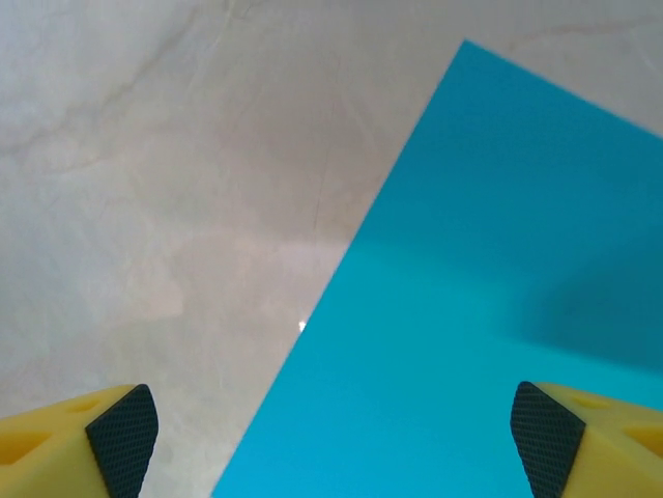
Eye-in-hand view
how do i move the hand so it points straight at the teal paper near (521,194), left/right and up/down
(Unit: centimetres) No need to be exact.
Answer: 4 centimetres to the right, then 4 centimetres up.
